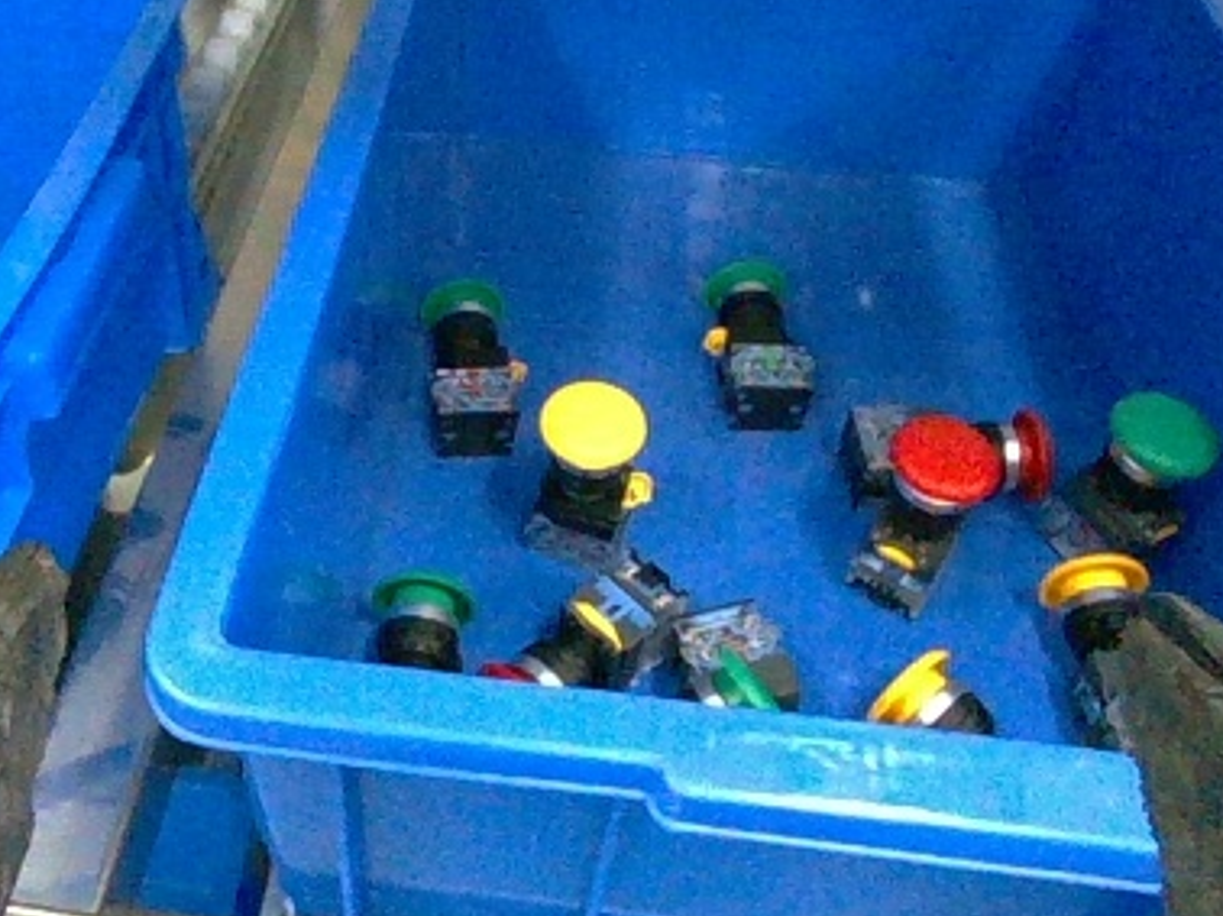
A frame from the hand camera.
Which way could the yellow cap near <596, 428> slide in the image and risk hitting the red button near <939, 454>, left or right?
right

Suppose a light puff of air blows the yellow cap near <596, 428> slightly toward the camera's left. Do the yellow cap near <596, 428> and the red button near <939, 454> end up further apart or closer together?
further apart

